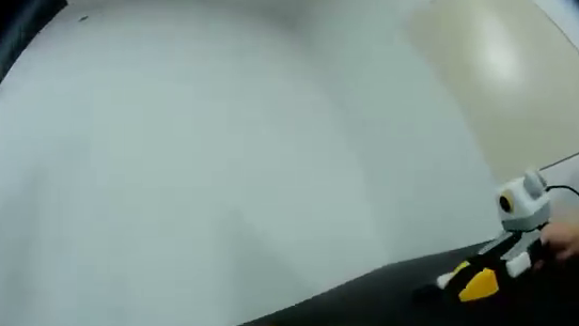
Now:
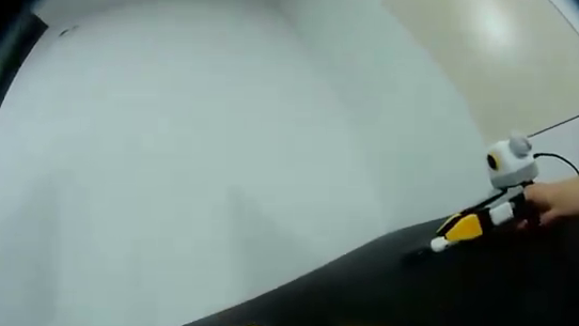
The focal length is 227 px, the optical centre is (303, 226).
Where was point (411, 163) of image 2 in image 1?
[417, 194]
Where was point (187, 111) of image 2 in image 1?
[192, 119]
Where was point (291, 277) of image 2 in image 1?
[283, 305]
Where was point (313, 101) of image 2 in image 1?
[321, 123]
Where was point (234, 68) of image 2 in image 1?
[244, 82]
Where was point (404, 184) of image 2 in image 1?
[407, 216]
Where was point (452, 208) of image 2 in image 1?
[455, 243]
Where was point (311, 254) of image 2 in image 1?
[306, 283]
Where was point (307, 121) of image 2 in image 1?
[313, 143]
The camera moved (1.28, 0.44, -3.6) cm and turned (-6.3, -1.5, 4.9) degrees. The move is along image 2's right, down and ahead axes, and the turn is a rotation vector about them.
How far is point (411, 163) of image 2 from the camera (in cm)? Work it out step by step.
Same point in image 1: (417, 194)
Lens distortion: too large to triangulate
Depth by eye ~ 71.1 cm
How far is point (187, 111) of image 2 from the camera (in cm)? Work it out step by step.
Same point in image 1: (192, 119)
Lens distortion: too large to triangulate
Depth by eye ~ 60.4 cm
